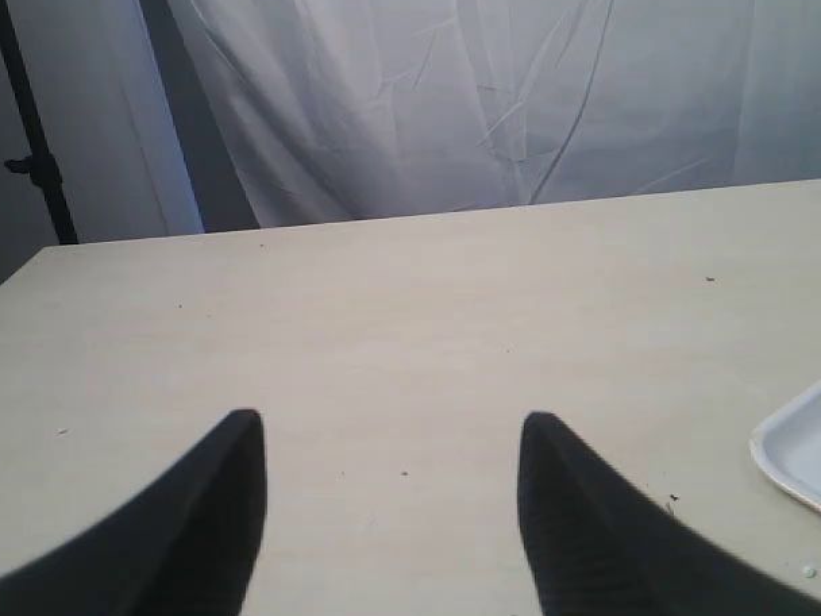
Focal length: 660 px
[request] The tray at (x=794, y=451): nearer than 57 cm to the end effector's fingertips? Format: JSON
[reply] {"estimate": true}
